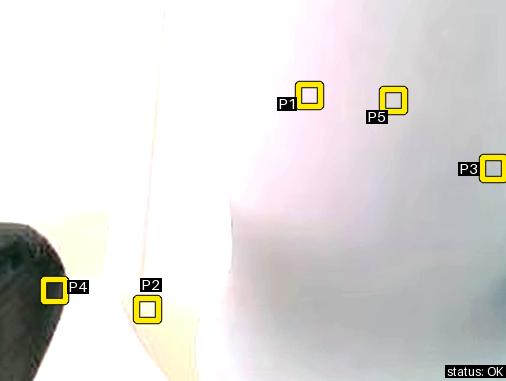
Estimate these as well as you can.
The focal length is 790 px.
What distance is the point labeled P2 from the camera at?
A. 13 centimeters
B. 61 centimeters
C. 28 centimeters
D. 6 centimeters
A
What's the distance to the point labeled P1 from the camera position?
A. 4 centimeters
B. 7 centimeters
B
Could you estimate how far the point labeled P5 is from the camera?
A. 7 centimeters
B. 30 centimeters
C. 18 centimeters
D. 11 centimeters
A
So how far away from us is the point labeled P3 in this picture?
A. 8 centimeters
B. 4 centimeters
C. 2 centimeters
A
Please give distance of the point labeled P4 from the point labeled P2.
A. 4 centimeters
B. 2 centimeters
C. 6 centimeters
A
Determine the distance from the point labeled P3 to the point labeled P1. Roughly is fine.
2 centimeters
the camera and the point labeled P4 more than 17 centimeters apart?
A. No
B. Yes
A
